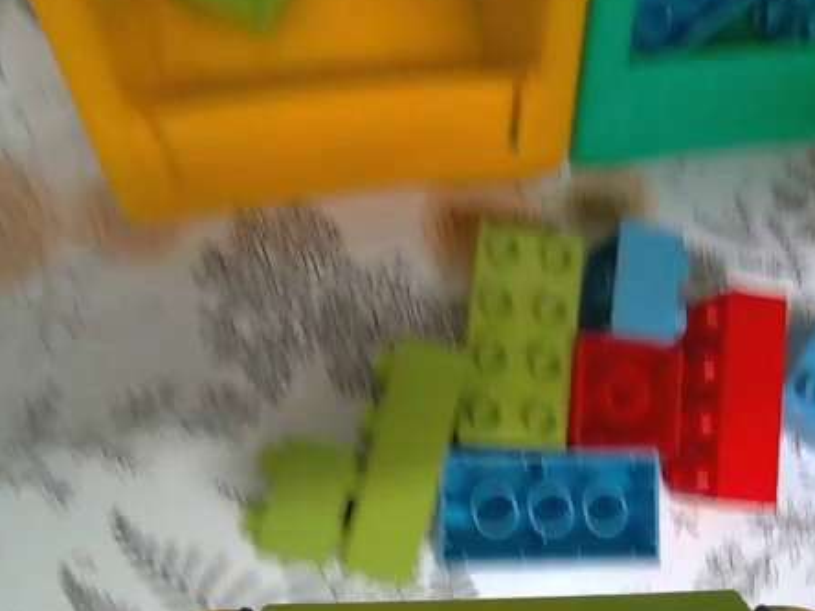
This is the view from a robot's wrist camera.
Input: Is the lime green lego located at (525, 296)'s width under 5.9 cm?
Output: Yes
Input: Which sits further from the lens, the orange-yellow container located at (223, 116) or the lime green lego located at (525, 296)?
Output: The lime green lego
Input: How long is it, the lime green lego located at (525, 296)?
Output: ~6.3 cm
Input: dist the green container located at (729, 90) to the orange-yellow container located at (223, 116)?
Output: ~13.7 cm
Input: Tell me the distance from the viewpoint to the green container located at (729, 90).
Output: ~20.1 cm
